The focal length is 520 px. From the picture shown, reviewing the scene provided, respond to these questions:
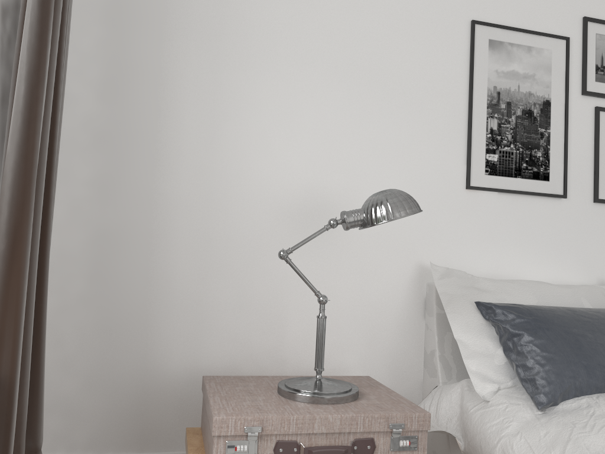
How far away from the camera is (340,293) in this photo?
227cm

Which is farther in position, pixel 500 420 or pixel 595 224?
pixel 595 224

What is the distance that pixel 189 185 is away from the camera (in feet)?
7.02

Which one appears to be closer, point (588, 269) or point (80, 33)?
point (80, 33)

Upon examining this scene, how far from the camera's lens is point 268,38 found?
7.40 feet

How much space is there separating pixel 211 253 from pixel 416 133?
1075mm

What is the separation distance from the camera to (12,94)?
138 centimetres

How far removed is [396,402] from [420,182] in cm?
107

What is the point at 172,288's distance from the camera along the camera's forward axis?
2.10 m

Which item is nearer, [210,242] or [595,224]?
[210,242]

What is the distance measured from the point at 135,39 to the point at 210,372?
1380 millimetres

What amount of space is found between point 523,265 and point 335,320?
963 mm

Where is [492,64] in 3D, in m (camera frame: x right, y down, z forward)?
(0.91, -0.78, 2.51)

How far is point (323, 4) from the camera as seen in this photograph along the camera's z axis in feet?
7.63

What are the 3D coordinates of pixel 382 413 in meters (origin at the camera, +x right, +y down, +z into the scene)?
(0.23, 0.55, 1.54)

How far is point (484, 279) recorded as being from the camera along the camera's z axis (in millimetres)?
2210

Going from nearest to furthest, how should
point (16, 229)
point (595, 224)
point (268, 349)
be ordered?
point (16, 229) → point (268, 349) → point (595, 224)

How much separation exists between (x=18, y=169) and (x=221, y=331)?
3.44 feet

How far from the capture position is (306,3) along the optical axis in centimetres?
231

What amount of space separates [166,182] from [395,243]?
1.03 metres

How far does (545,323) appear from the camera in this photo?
74.9 inches

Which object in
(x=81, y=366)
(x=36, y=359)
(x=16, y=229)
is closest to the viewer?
(x=16, y=229)

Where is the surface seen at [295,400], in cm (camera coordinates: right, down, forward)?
(-2, 54, 162)
